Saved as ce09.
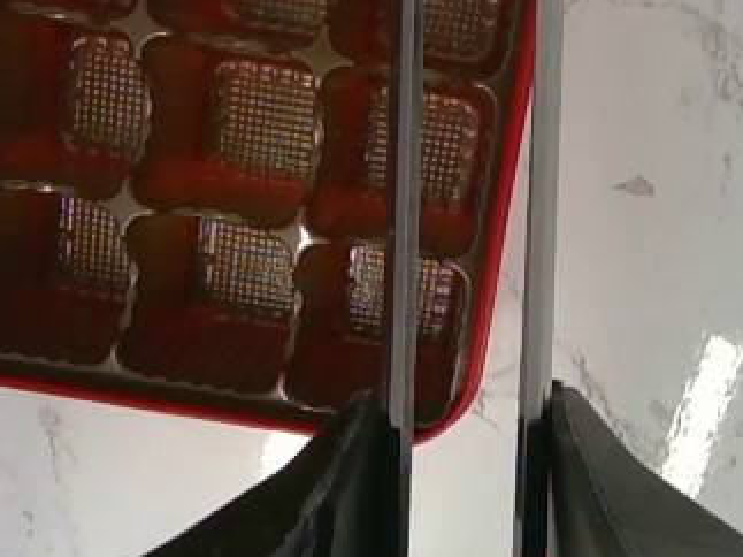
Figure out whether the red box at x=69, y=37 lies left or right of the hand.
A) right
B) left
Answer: B
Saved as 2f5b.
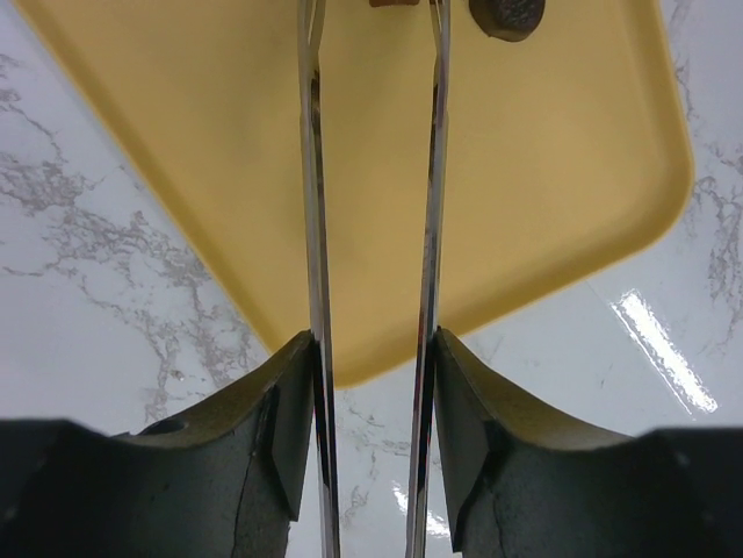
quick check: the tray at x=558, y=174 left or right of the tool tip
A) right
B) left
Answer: A
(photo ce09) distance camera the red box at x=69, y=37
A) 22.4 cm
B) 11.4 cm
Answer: A
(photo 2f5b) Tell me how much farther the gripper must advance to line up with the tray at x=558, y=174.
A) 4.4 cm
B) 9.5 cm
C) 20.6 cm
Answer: B
